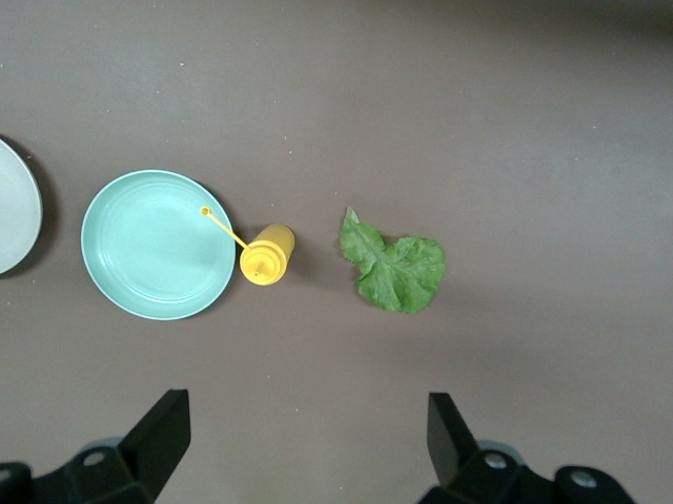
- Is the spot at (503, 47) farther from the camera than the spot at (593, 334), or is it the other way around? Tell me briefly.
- It's the spot at (593, 334).
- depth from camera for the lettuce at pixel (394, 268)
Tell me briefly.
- I'd estimate 555 millimetres.
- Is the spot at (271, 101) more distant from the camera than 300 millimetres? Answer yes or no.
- Yes.
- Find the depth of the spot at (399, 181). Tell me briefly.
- The spot at (399, 181) sits about 545 millimetres away.
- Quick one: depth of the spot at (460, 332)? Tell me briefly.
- 588 millimetres.
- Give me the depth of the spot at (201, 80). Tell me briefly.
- Close to 513 millimetres.
